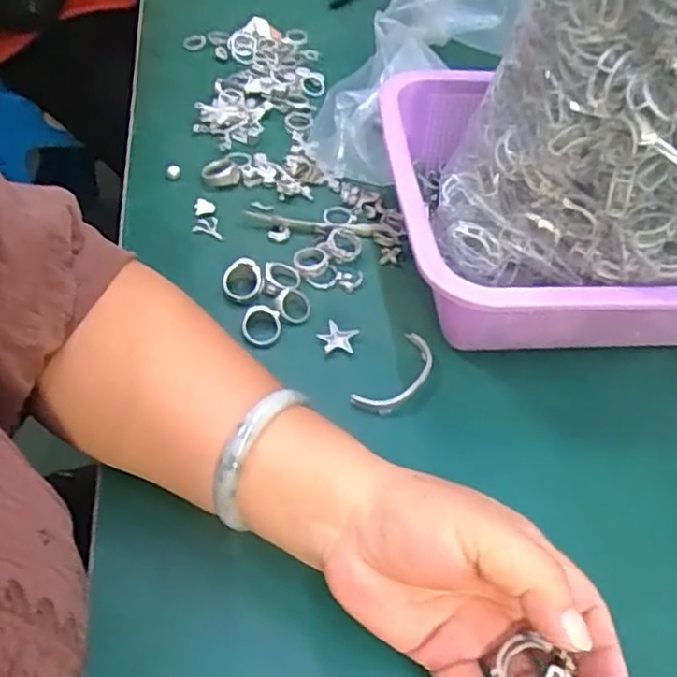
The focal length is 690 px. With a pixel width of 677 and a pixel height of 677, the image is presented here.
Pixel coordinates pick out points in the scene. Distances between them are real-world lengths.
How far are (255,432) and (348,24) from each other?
523 millimetres

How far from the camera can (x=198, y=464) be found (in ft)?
1.01

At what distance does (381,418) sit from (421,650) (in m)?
0.14

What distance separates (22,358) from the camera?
294mm

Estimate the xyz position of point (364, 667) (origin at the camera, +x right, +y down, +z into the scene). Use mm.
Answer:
(11, 146, 307)

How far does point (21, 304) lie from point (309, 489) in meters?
0.14

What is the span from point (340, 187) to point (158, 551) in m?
0.30

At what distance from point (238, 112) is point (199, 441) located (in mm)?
334

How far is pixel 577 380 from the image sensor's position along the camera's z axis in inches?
16.88

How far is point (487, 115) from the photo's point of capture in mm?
402

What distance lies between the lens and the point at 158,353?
12.59 inches

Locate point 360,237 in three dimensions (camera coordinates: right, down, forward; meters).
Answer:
(0.015, -0.070, 0.479)

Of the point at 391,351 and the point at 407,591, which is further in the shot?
the point at 391,351

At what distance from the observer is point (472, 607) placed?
0.940ft

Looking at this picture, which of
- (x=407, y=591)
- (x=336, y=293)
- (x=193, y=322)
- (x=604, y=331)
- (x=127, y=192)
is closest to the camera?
(x=407, y=591)

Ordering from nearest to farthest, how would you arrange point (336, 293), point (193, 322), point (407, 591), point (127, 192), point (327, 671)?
1. point (407, 591)
2. point (327, 671)
3. point (193, 322)
4. point (336, 293)
5. point (127, 192)

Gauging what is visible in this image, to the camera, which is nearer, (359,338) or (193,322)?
(193,322)

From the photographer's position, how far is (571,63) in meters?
0.31

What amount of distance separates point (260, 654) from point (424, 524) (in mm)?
112

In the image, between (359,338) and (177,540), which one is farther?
(359,338)

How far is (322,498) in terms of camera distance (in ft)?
0.93

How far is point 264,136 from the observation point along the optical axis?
55.4cm

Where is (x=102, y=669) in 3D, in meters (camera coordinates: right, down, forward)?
(-0.102, 0.143, 0.299)
